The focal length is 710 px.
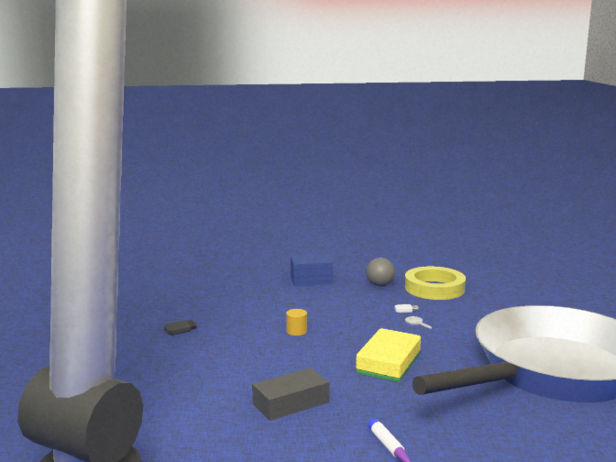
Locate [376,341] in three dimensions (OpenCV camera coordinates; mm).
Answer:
(99, 160, 1035)

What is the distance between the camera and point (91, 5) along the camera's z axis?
2.075ft

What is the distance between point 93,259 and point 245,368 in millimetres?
403

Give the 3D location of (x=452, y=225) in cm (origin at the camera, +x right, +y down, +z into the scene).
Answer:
(34.5, -1.4, 171.7)

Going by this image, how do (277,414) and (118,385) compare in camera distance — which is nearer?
(118,385)

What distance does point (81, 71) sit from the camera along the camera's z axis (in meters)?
0.64

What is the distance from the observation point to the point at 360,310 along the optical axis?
4.003 feet

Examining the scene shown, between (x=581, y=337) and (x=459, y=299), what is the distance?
231mm

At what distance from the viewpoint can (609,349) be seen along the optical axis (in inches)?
41.81

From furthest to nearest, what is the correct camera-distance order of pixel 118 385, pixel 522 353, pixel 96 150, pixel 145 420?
pixel 522 353
pixel 145 420
pixel 118 385
pixel 96 150

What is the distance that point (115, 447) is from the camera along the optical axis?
2.315 ft

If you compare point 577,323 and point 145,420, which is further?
point 577,323

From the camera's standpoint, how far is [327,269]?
132.9 centimetres

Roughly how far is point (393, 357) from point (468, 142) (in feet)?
6.51

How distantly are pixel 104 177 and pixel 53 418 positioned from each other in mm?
239

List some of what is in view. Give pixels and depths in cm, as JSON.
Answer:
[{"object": "plug", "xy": [180, 327], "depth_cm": 112.5}, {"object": "block", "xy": [291, 393], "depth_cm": 89.2}, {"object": "sponge", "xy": [389, 355], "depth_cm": 99.3}, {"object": "marker", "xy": [388, 440], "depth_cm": 82.2}]

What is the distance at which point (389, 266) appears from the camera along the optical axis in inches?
51.40

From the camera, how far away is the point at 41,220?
1.77 m
